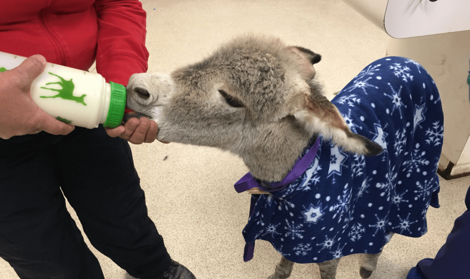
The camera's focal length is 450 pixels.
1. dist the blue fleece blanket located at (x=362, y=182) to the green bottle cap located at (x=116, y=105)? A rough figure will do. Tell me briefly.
That's roughly 54 cm.
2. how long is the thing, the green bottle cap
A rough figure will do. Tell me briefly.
I'd put the green bottle cap at 8 cm.
